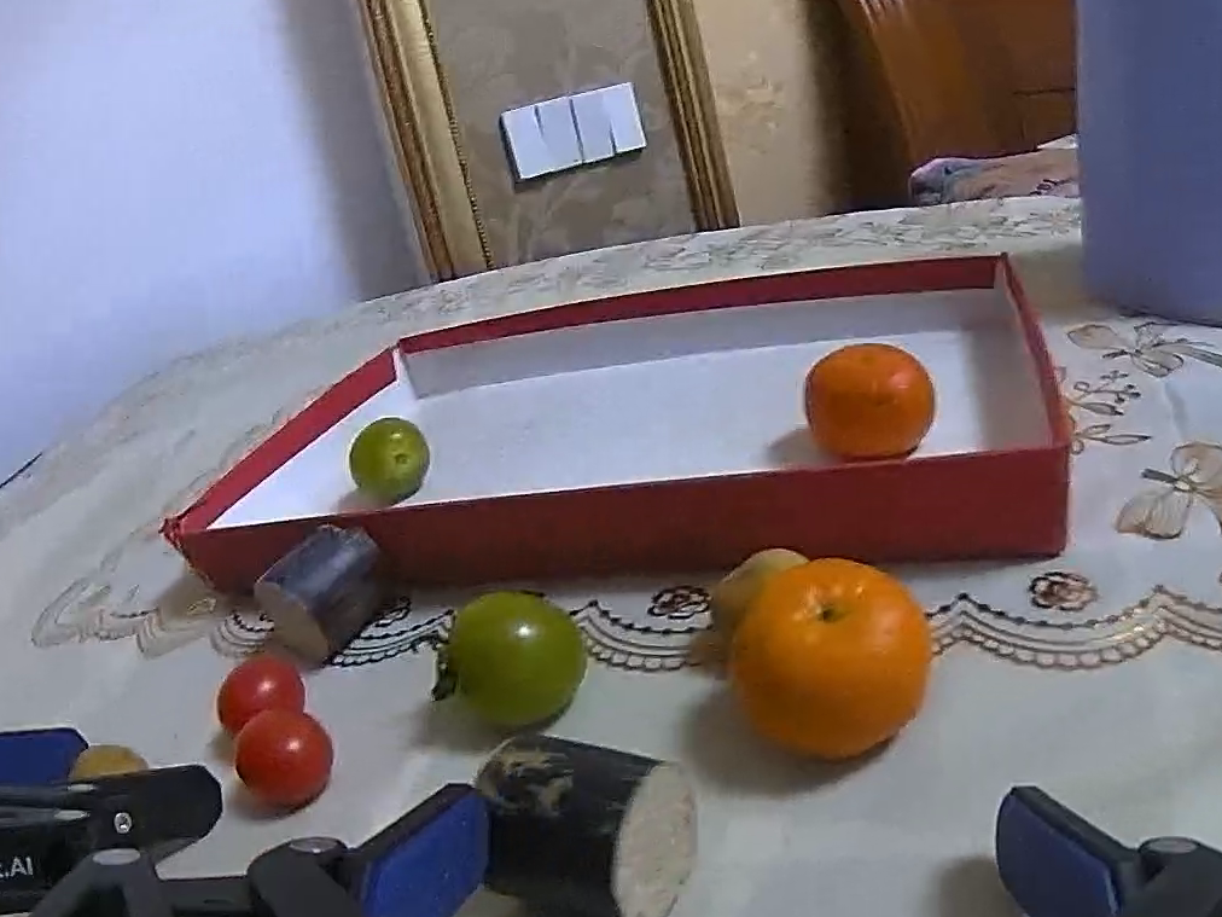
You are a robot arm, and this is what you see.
Which way, leftward or rightward in the camera's view, must the orange @ (830,654) be slid to knock into the green fruit @ (515,654)? leftward
If I drag the orange @ (830,654) straight away from the green fruit @ (515,654), which way does it move in the image, right or left? right
